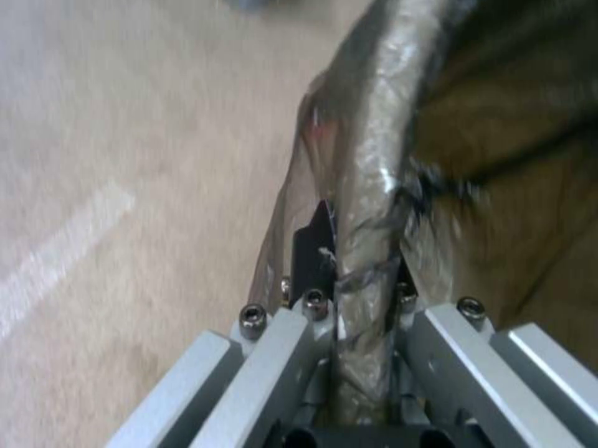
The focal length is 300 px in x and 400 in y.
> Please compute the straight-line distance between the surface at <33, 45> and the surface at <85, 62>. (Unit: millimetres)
78
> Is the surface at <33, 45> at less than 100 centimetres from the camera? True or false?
True.
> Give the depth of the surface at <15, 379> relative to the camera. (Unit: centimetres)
30.4
